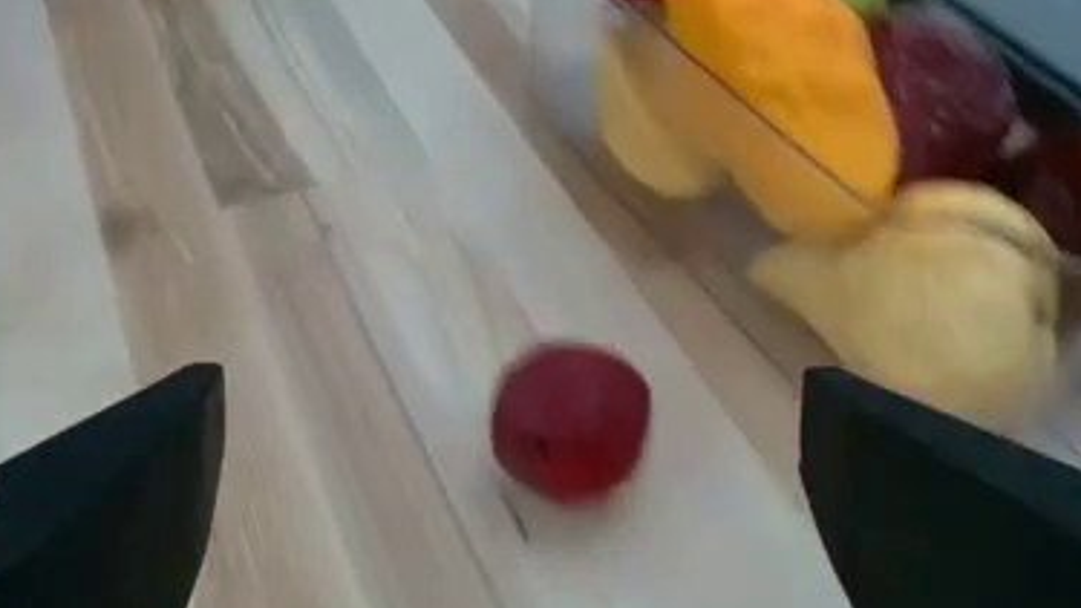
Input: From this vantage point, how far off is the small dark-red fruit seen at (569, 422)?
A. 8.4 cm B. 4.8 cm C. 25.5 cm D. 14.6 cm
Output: C.
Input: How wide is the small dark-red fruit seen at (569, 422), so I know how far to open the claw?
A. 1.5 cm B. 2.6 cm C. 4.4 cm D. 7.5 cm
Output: C.
